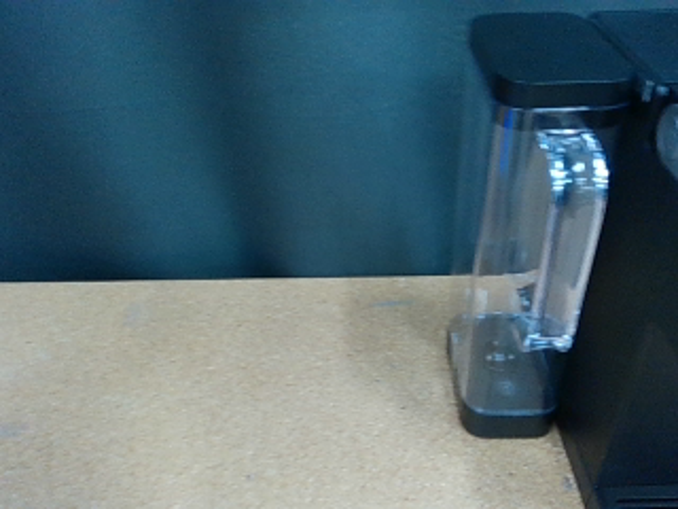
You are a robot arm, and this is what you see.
| the surface at x=518, y=56/the surface at x=151, y=444 closer to camera | the surface at x=518, y=56 |
| the surface at x=293, y=104 distance from viewpoint | 0.597 m |
| d(the surface at x=587, y=353, the surface at x=407, y=410) | 0.166 m |
| which farther the surface at x=407, y=410 or the surface at x=323, y=244 | the surface at x=323, y=244 |
| depth diff the surface at x=51, y=81 - the surface at x=587, y=353 | 0.143 m |
| line length the surface at x=518, y=56 to the surface at x=51, y=81 | 0.436 m |
| line length the surface at x=293, y=104 to the surface at x=323, y=244 | 0.158 m |
